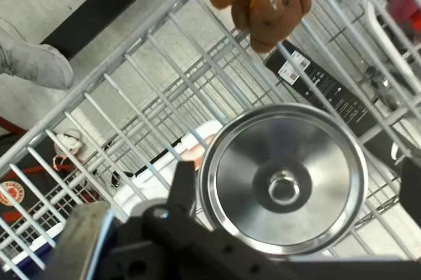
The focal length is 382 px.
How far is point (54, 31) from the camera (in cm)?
92.8
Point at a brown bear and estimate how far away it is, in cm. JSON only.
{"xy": [276, 11], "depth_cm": 21.2}
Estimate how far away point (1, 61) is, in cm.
82.9
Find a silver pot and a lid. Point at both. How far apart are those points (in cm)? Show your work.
Silver pot: at (364, 175), depth ≈ 23.5 cm
Lid: at (252, 154), depth ≈ 24.7 cm
Offset across the image ≈ 6.9 cm
Depth offset = 24.7 - 23.5 = 1.2 cm
Distance = √(offset across the image² + depth offset²) = √(6.9² + 1.2²) = 7.0 cm
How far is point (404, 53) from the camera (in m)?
0.680
